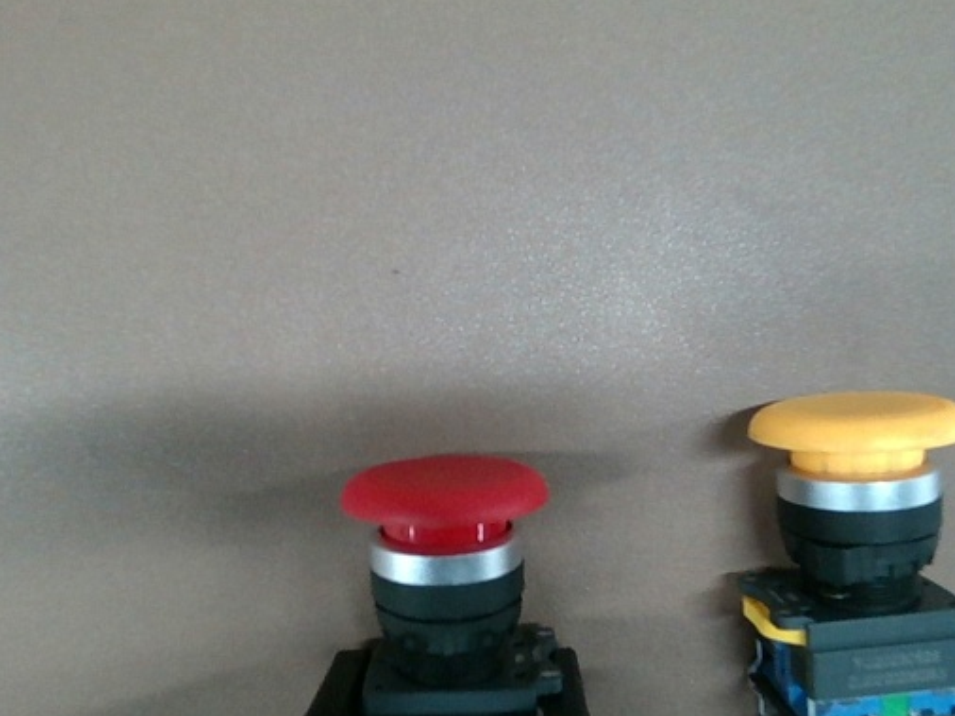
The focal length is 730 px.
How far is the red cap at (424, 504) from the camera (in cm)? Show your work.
Actual size ~ 3.6 cm
Edge pixels: (342, 504), (544, 504)
Apparent size = 544 - 342 = 202 px
Distance from the camera = focal length * actual size / apparent size = 730 * 3.6 / 202 = 13.0 cm
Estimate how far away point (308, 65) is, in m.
0.146
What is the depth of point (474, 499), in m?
0.126
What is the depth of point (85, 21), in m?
0.144
